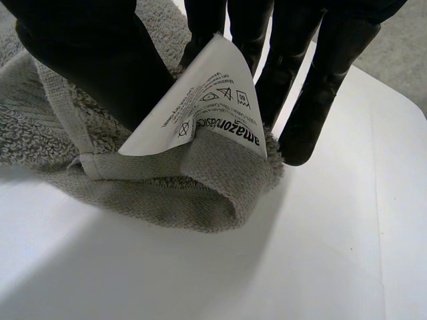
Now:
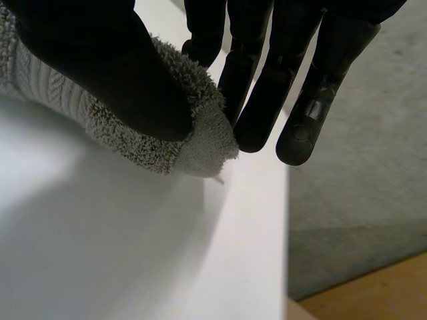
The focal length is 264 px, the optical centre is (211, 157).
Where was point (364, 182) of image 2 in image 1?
out of view
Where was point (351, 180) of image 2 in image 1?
out of view
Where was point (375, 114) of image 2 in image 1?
out of view
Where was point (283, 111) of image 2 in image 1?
[413, 102]
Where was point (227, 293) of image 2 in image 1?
out of view
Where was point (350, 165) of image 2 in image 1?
out of view
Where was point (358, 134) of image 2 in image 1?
out of view
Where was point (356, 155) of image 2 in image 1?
out of view
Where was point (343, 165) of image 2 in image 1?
out of view
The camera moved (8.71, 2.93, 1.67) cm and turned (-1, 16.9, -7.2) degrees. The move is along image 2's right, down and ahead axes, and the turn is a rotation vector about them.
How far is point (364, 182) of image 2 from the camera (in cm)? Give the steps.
Same point in image 1: out of view, so can't triangulate
Depth by eye ≈ 68.1 cm
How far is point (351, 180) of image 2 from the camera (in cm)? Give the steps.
Same point in image 1: out of view, so can't triangulate
Depth by eye ≈ 68.9 cm
